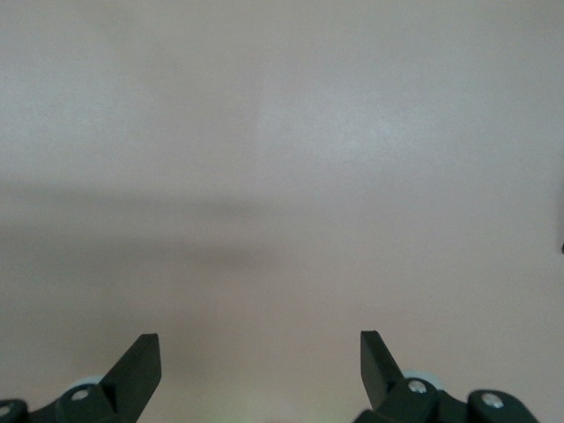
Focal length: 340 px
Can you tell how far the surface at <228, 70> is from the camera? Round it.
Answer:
0.59 metres
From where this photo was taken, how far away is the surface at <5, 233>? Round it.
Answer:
0.64 metres
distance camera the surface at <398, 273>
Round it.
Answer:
0.64 metres
